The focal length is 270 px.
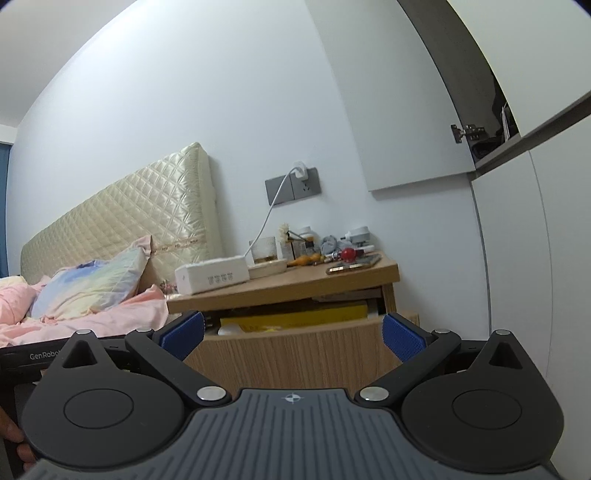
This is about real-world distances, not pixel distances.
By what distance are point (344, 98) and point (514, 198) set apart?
0.581m

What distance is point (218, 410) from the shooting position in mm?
50

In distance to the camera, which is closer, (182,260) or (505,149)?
(505,149)

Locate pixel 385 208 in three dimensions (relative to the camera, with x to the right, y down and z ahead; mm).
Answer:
(271, -117, 779)

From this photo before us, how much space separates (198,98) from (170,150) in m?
0.234

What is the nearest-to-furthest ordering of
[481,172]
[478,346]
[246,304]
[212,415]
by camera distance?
[212,415] < [478,346] < [246,304] < [481,172]

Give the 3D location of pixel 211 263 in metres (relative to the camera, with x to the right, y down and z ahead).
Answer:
(-0.160, 0.030, 0.517)

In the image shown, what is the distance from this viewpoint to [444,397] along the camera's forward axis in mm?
51

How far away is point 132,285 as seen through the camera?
2.309 feet

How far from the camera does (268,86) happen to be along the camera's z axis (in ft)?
2.792

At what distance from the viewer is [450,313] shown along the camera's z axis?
2.424 ft

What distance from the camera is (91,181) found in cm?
108.6

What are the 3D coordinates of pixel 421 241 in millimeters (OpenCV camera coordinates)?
(376, -20, 756)

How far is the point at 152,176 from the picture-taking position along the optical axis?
85.5 centimetres

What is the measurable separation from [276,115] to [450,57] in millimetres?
646

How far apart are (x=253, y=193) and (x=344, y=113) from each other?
0.393m

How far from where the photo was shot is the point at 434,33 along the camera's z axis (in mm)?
647

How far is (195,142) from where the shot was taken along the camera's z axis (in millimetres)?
859

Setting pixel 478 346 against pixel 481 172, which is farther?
pixel 481 172

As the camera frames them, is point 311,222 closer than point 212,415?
No

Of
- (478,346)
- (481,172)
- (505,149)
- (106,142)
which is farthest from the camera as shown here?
(106,142)

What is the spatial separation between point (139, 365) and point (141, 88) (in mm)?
1389

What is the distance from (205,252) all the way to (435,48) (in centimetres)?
102.6
